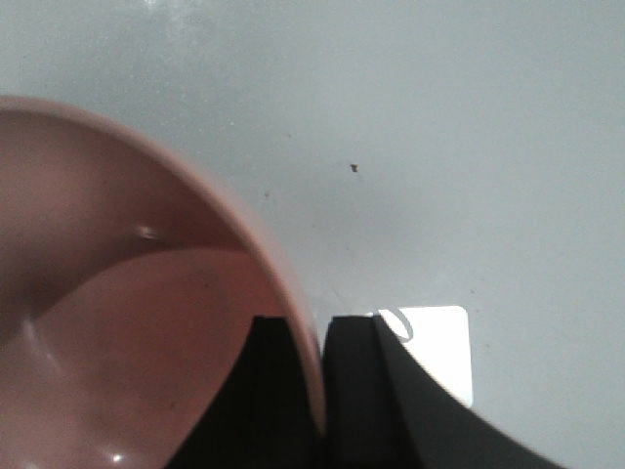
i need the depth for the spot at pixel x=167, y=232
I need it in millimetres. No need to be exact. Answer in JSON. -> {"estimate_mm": 156}
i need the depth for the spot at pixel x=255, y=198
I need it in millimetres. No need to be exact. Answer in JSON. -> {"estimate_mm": 227}
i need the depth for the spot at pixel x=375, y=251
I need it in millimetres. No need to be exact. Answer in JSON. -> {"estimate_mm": 228}
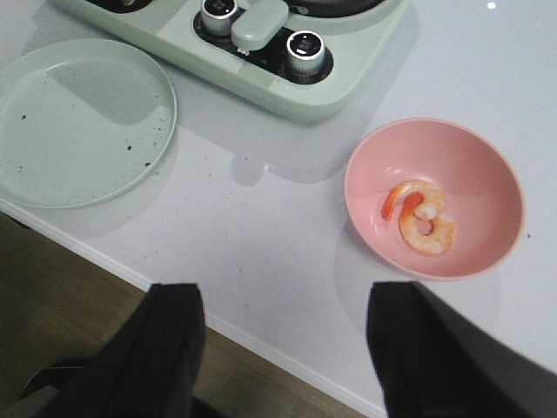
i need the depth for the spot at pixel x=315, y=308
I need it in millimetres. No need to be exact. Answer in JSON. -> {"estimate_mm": 344}
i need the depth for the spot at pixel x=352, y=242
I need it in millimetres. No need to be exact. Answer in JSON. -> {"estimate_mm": 369}
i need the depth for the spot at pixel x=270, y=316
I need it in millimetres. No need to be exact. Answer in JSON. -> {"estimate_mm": 340}
